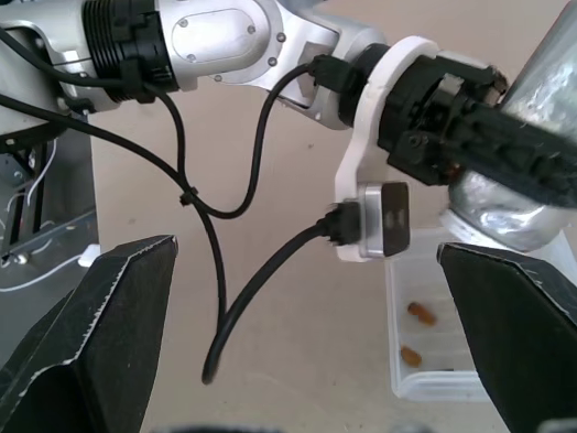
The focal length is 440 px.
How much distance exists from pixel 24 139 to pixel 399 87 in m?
0.218

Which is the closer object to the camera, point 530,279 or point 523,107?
point 530,279

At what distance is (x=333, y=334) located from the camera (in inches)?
12.43

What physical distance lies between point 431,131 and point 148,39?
0.548 feet

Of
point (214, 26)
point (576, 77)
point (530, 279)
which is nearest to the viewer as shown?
point (530, 279)

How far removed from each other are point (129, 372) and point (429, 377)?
0.249m

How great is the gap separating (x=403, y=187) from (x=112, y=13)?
0.191 m

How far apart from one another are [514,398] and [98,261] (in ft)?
0.255

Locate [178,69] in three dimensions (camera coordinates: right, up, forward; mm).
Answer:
(-66, 88, 256)

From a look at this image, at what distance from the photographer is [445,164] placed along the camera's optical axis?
0.703 feet

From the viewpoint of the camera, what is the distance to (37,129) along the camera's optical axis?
254 mm

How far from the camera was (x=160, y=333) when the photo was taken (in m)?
0.091

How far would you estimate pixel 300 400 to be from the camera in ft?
0.957

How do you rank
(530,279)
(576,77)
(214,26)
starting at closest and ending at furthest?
(530,279), (576,77), (214,26)

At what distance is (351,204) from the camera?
214 mm

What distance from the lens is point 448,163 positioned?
0.698ft

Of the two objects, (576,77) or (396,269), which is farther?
(396,269)

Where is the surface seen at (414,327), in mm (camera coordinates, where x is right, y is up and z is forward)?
(86, -76, 303)

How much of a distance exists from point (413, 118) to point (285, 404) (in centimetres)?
20.1

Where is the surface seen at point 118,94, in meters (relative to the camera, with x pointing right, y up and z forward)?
(-0.107, 0.077, 0.267)

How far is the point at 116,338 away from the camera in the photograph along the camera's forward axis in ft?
0.218

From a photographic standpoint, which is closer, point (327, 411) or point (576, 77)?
point (576, 77)

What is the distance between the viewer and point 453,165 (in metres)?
0.213
